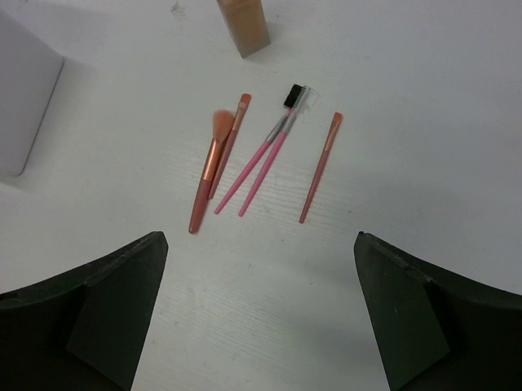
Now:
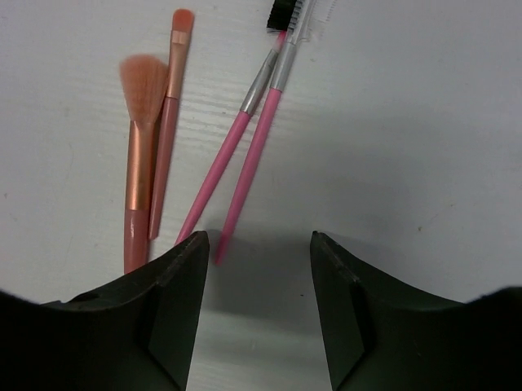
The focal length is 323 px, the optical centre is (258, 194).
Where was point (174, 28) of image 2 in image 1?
[241, 101]
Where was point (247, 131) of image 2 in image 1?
[267, 151]
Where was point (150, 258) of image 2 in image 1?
[206, 209]
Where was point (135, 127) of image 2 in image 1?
[214, 141]
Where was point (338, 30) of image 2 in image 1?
[317, 110]
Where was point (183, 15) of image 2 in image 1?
[246, 96]
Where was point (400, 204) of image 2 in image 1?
[340, 197]
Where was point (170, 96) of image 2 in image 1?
[233, 130]
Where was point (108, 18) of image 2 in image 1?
[211, 93]
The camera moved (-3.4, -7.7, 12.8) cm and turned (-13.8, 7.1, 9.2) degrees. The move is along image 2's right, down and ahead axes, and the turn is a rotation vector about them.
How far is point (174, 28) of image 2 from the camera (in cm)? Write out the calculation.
In image 1: (241, 101)
Lens distortion: small
With the camera's turn undone = (241, 101) rotated by (13.8, -7.1, -9.2) degrees = (173, 14)
Shift in y = 14 - 28 = -14 px
Pixels from centre = 14 - 194 = -180 px
Depth = (focal length × move down - pixels from centre × move ahead) / shift = (323 × (-7.7) - (-180) × 12.8) / (-14) = (-2487.1 - (-2304)) / (-14) = -183.1 / (-14) = 13.1 cm
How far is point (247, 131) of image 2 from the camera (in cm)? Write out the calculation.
In image 1: (267, 151)
Lens distortion: small
With the camera's turn undone = (267, 151) rotated by (13.8, -7.1, -9.2) degrees = (212, 70)
Shift in y = 70 - 131 = -61 px
Pixels from centre = 70 - 194 = -124 px
Depth = (focal length × move down - pixels from centre × move ahead) / shift = (323 × (-7.7) - (-124) × 12.8) / (-61) = (-2487.1 - (-1587.2)) / (-61) = -899.9 / (-61) = 14.8 cm
